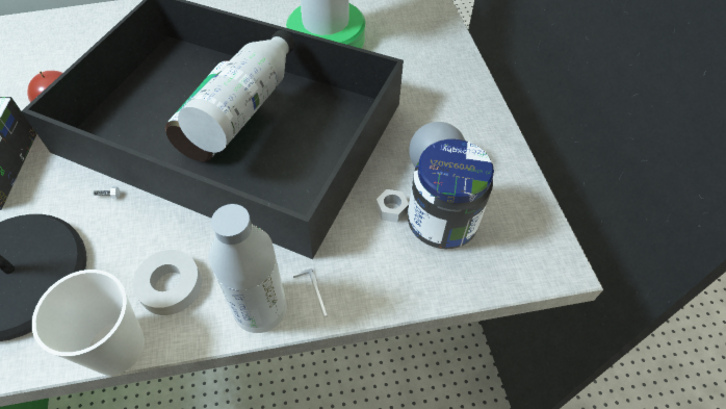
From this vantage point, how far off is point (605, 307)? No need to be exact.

Around 76 cm

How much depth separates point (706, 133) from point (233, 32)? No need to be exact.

Around 20 cm

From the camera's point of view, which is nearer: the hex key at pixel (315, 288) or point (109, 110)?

The hex key at pixel (315, 288)

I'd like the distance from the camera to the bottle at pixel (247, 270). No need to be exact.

Around 43 cm

